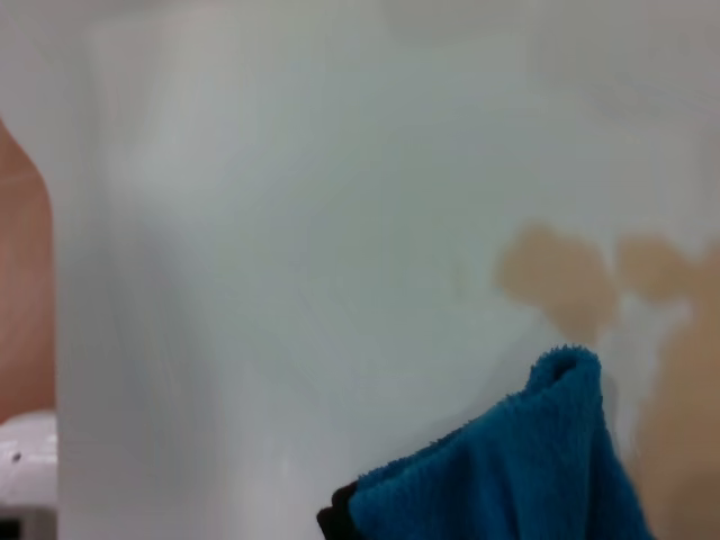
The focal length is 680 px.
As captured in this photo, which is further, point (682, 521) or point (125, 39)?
point (125, 39)

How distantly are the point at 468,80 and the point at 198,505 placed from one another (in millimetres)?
180

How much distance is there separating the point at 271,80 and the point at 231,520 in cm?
16.4

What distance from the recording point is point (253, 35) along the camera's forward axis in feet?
0.891

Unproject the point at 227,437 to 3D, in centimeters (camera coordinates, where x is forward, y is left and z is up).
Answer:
(23.8, 4.9, -5.8)

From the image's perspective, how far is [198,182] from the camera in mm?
264

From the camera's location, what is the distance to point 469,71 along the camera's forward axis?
0.839 feet

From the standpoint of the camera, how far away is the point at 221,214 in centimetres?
25.9

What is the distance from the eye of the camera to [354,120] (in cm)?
26.0

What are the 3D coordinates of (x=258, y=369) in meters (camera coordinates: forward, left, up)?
(0.242, 0.039, -0.035)

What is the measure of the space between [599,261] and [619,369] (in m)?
0.037

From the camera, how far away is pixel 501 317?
0.760 feet

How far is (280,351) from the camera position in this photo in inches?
9.54

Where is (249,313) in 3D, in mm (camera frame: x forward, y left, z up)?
(248, 43, -15)

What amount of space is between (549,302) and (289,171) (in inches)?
4.22

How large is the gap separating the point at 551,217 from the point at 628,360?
2.14 inches

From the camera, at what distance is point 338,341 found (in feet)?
0.787

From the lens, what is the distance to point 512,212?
241 mm

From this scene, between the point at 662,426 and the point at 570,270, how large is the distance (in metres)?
0.057
